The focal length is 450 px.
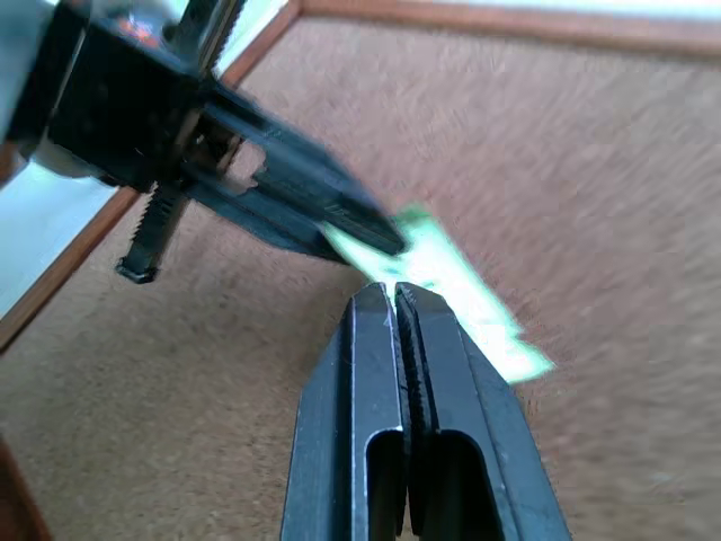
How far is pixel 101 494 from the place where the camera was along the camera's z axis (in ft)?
0.542

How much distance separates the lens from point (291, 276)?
6.94 inches

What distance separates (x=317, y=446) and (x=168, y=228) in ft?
0.320

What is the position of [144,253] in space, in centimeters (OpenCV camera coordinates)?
(-6.5, -0.5, 13.5)

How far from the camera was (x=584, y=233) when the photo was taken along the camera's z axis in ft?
0.462

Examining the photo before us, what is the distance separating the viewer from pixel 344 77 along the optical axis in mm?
228

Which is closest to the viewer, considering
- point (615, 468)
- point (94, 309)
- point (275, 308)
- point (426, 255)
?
point (615, 468)

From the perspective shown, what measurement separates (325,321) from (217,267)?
0.067m

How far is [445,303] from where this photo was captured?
0.085 metres

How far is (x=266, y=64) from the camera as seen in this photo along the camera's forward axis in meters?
0.264

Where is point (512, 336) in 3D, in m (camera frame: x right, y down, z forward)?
(0.048, 0.020, 0.134)

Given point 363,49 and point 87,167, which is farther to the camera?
point 363,49

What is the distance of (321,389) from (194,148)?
0.097m

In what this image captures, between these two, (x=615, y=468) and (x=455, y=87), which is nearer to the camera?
(x=615, y=468)

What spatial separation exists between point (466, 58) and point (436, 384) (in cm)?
18.1

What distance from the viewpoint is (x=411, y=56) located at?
215mm

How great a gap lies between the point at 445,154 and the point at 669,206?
0.079 meters

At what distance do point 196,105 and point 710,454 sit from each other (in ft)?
0.521

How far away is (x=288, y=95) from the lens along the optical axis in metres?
0.241

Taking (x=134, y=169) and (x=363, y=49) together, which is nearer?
(x=134, y=169)

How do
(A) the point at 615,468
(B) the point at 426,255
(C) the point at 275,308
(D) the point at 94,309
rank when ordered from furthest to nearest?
(D) the point at 94,309 > (C) the point at 275,308 > (B) the point at 426,255 > (A) the point at 615,468

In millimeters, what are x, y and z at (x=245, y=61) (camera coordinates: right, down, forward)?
(-67, -128, 268)

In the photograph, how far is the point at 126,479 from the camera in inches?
6.46
